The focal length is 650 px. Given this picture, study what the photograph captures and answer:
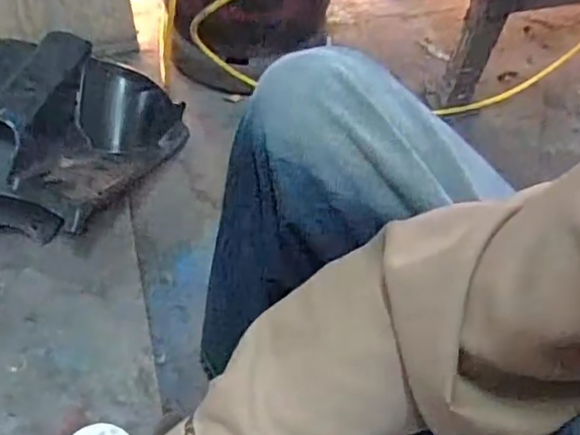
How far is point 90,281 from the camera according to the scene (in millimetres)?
910

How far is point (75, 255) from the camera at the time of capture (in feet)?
3.06

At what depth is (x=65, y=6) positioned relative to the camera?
1.16 m

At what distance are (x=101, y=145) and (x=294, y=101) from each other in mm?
649

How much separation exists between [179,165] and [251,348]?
2.270ft

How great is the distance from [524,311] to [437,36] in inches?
43.40

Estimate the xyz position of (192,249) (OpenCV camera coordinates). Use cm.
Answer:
(-14.3, 4.7, 93.8)

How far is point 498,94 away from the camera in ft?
3.96

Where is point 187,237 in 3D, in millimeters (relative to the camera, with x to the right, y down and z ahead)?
(-159, 31, 996)

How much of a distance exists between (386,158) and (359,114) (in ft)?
0.11

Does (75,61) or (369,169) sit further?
(75,61)

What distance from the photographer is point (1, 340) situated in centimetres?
86.3

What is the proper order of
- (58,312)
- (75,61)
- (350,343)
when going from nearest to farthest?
1. (350,343)
2. (58,312)
3. (75,61)

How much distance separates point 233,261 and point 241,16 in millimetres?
584

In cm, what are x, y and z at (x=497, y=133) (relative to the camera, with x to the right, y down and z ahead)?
(36.9, -14.8, 119.4)

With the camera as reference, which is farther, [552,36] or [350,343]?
[552,36]

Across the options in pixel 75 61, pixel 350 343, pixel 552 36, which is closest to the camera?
pixel 350 343

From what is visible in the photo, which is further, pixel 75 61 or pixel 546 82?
pixel 546 82

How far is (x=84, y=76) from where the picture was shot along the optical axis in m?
1.00

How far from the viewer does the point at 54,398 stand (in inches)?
32.06

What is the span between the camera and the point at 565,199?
345 millimetres

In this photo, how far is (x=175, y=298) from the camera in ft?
3.01

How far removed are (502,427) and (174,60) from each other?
97.0cm
